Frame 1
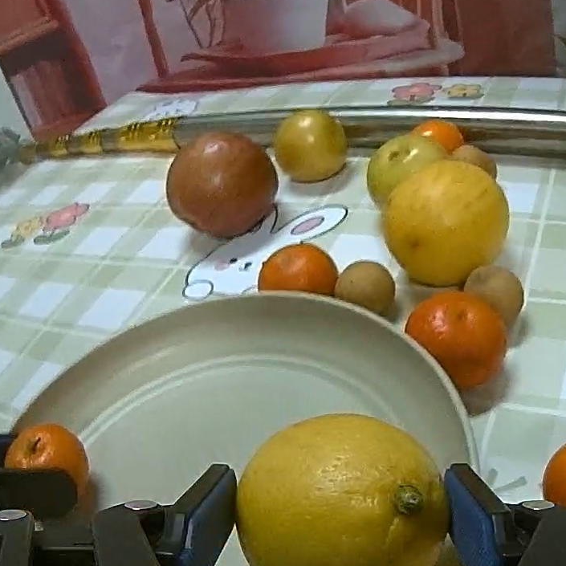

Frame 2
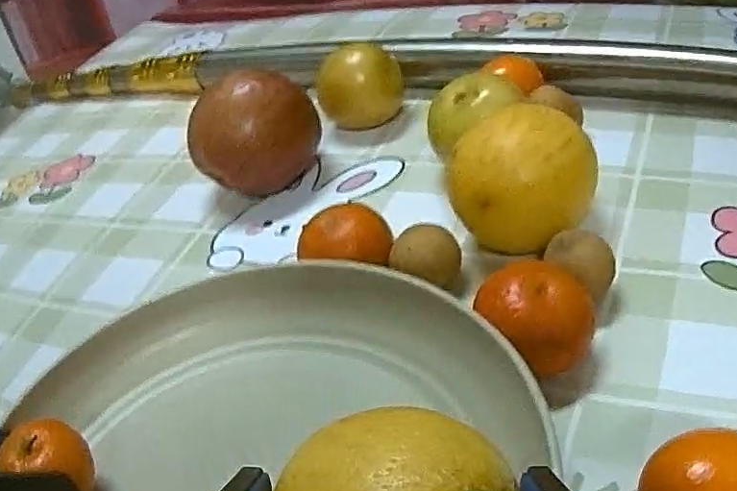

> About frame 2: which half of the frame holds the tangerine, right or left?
Right
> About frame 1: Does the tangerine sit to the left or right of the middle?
Right
